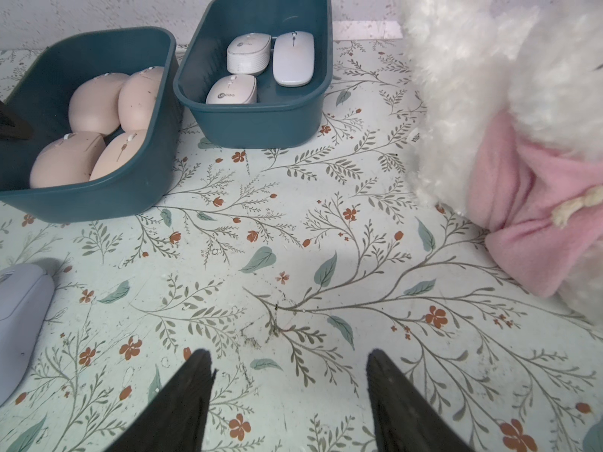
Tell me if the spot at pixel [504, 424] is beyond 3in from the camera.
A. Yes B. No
A. Yes
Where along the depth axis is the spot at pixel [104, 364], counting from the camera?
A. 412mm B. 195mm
B. 195mm
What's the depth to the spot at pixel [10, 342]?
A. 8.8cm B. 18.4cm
B. 18.4cm
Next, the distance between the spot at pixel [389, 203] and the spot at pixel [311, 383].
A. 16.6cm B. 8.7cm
A. 16.6cm
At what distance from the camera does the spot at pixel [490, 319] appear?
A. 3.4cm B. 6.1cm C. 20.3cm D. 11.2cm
C. 20.3cm
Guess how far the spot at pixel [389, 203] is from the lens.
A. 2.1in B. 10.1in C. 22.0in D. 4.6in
B. 10.1in
